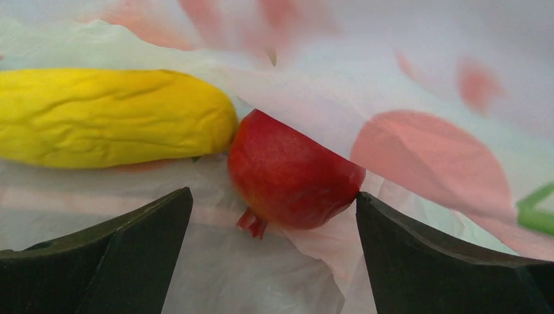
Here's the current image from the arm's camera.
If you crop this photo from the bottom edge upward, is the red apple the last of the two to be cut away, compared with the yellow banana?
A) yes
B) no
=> B) no
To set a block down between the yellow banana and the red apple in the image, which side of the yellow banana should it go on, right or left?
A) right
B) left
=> A) right
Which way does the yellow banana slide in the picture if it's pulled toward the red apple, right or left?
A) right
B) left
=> A) right
